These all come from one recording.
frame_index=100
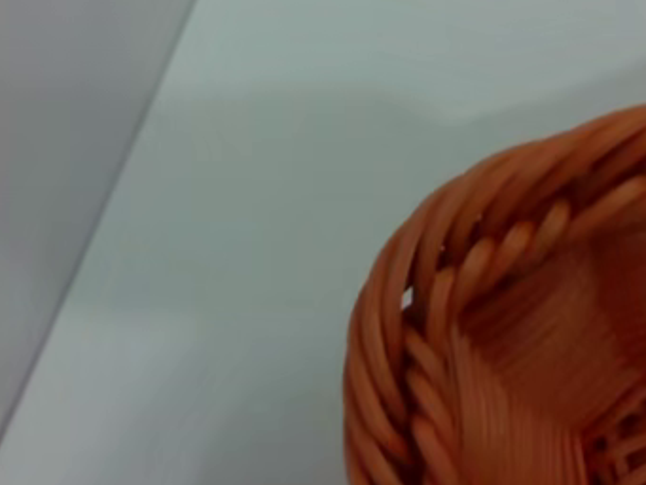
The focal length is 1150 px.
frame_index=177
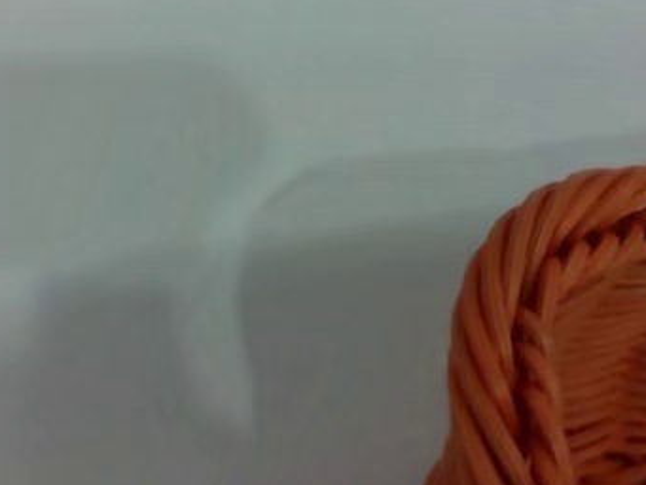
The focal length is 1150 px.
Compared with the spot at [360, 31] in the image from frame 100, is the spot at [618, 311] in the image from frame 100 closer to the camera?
yep
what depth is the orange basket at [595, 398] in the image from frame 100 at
Estimated at 22.7 cm.
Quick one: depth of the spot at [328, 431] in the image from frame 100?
The depth is 25.6 cm.
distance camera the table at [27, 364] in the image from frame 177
It's about 26.5 cm away.
